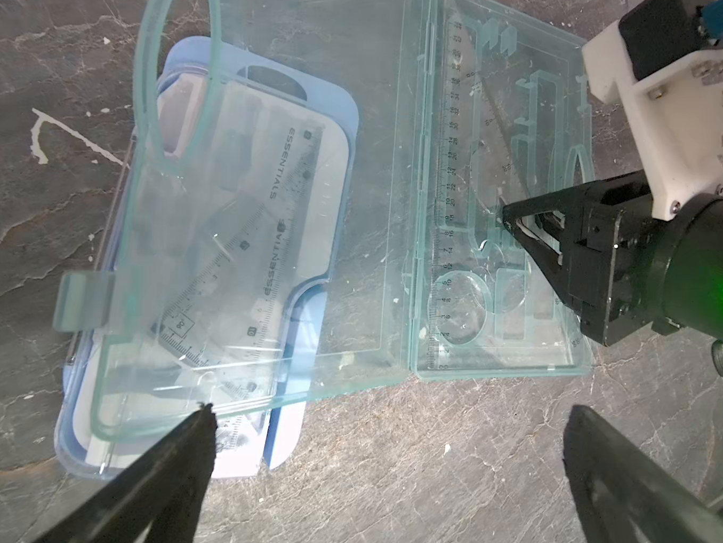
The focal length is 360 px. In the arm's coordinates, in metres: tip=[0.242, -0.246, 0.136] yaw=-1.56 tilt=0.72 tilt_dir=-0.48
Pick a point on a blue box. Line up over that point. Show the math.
Blue box: pixel (289, 440)
Where the gripper would land: (315, 360)
Error right in the picture ≈ -0.011 m
Error up in the picture ≈ -0.038 m
Picture right, in the arm's axes = (cos(yaw), sin(yaw)) = (cos(-1.56), sin(-1.56)) = (0.011, -1.000)
Picture up, in the arm's axes = (-sin(yaw), cos(yaw)) = (1.000, 0.011)
Move = error right × picture right + error up × picture up = -0.011 × (0.011, -1.000) + (-0.038) × (1.000, 0.011) = (-0.038, 0.011) m
Goal = tip + move = (0.242, -0.246) + (-0.038, 0.011) = (0.204, -0.235) m
Distance to move = √((-0.038)² + 0.011²) = 0.040 m
Lined up before moving (within 0.02 m)? 0.040 ≥ 0.02, so no
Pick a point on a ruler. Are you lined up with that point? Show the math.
Ruler: pixel (451, 202)
Where the gripper would land: (315, 360)
Error right in the picture ≈ 0.095 m
Error up in the picture ≈ 0.091 m
Picture right, in the arm's axes = (cos(yaw), sin(yaw)) = (cos(-1.56), sin(-1.56)) = (0.011, -1.000)
Picture up, in the arm's axes = (-sin(yaw), cos(yaw)) = (1.000, 0.011)
Move = error right × picture right + error up × picture up = 0.095 × (0.011, -1.000) + 0.091 × (1.000, 0.011) = (0.092, -0.094) m
Goal = tip + move = (0.242, -0.246) + (0.092, -0.094) = (0.334, -0.340) m
Distance to move = √(0.092² + (-0.094)²) = 0.132 m
Lined up (within 0.02 m)? 0.132 ≥ 0.02, so no
